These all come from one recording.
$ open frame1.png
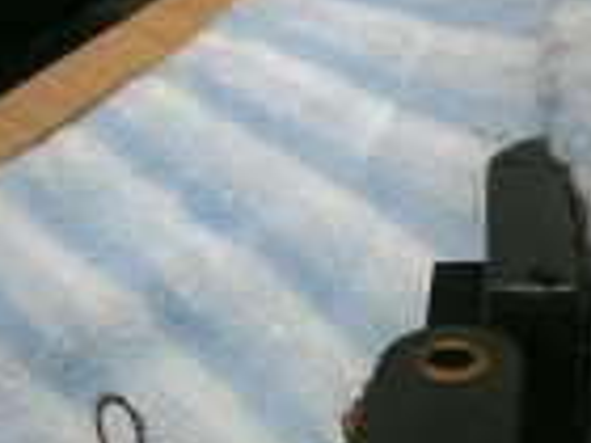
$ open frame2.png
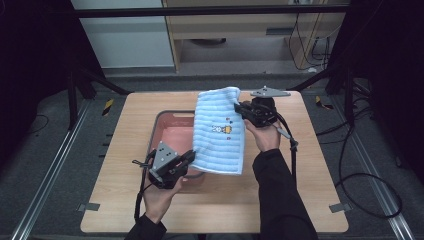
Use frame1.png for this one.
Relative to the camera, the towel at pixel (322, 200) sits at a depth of 0.164 m.
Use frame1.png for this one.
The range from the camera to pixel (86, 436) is 0.147 m.
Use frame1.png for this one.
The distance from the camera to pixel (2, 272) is 0.175 m.
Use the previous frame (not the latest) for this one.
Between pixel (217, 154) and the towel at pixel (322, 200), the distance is 0.025 m.
